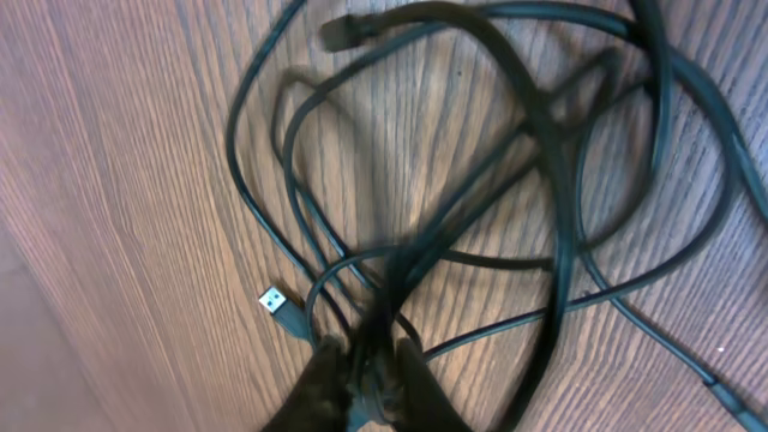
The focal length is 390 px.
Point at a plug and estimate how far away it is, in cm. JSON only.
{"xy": [286, 311], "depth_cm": 24.5}
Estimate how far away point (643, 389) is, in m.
0.187
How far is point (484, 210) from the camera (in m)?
0.173
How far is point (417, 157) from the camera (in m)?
0.173
